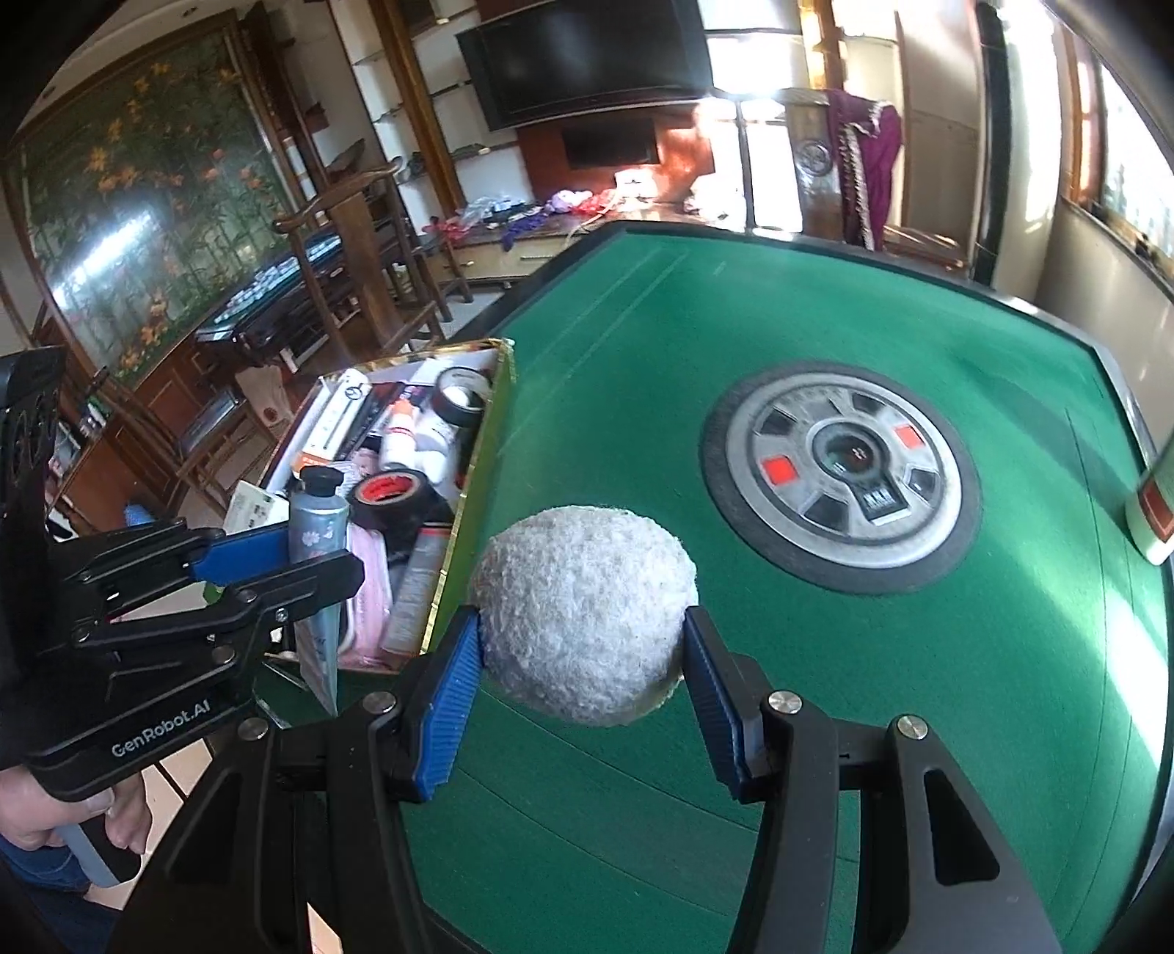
What width must the gripper clear to close on the fuzzy off-white ball at (582, 609)?
The fuzzy off-white ball at (582, 609) has a width of 5.0 centimetres.
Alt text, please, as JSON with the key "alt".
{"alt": "Two black grippers over a green table, one holding a fuzzy ball and the other a tube beside a box of tape rolls and other small items"}
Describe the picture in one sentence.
A gripper with blue pads holds a fuzzy, pale grey ball above a green-topped table, while a second gripper at the left holds a tube over a box of assorted items.
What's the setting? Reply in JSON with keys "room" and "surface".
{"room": "a sunlit living area with wooden chairs and a wall-mounted TV", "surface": "a green table with a dark rim and a round panel in the middle"}
